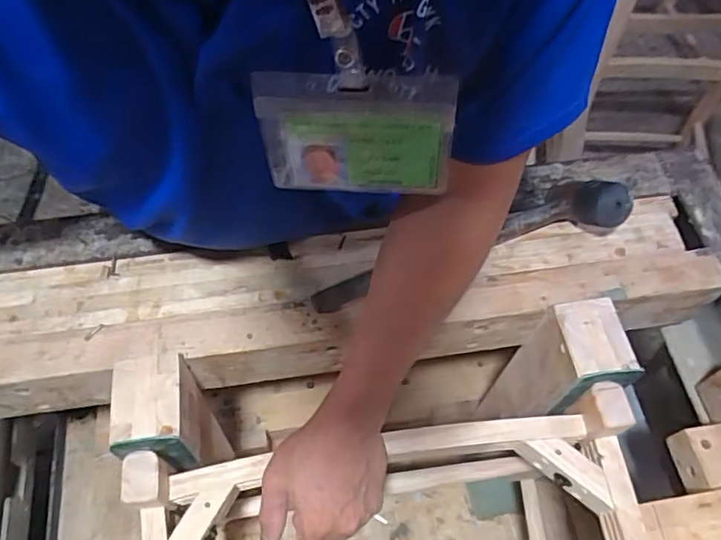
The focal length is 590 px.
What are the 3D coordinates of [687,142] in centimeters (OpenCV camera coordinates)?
(85.1, -33.4, 156.7)

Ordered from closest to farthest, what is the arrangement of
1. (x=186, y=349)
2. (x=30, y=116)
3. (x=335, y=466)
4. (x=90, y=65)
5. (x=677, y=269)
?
(x=90, y=65) → (x=30, y=116) → (x=335, y=466) → (x=186, y=349) → (x=677, y=269)

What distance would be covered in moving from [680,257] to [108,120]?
0.589 meters

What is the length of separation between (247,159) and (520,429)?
14.34 inches

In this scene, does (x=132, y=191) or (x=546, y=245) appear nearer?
(x=132, y=191)

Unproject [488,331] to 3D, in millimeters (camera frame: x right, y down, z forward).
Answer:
(135, 66, 632)

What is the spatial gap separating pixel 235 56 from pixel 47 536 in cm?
89.7

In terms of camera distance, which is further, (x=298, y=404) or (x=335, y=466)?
(x=298, y=404)

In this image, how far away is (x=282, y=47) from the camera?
0.270 metres

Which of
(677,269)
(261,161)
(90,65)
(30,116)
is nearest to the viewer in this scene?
(90,65)

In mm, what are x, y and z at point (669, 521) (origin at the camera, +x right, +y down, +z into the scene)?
(284, 232, 553)

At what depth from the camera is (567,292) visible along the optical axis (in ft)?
2.032

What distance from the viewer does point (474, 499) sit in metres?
0.926

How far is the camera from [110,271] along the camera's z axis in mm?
618

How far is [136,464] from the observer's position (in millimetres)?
498

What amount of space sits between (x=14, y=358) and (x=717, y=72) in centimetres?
190.2

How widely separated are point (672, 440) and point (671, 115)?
1547 millimetres

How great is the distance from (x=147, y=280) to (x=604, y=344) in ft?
1.523

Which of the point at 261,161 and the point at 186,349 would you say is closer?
the point at 261,161

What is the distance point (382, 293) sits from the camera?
482 millimetres

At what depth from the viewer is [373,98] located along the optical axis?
28.9 cm

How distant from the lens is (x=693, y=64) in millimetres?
1810

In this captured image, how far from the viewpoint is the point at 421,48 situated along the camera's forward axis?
0.290 meters
